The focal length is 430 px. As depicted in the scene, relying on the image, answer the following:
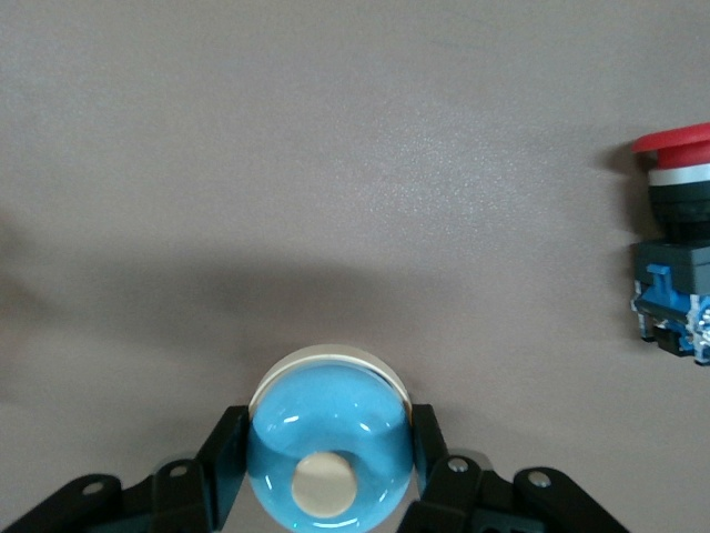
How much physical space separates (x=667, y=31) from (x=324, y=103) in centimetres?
12.6

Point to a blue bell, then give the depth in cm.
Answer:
(327, 450), 12.9 cm

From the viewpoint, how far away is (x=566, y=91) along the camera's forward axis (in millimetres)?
155

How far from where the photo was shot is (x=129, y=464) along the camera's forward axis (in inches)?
6.53

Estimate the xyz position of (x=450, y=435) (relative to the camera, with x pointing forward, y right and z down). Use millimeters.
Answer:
(167, 36, 65)

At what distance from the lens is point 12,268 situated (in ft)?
0.518

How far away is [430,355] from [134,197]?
0.125m

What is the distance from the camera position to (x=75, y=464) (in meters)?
0.166

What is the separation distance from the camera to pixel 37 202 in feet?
0.510

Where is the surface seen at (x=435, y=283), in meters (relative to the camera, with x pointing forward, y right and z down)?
(0.161, 0.029, 0.006)

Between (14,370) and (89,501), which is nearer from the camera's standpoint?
(89,501)

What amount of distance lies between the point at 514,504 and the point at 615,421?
89 millimetres

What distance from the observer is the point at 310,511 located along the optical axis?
0.415ft

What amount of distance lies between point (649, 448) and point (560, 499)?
0.329ft

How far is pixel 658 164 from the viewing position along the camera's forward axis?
0.468ft

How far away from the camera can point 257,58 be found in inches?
5.98

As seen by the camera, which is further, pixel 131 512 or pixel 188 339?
pixel 188 339
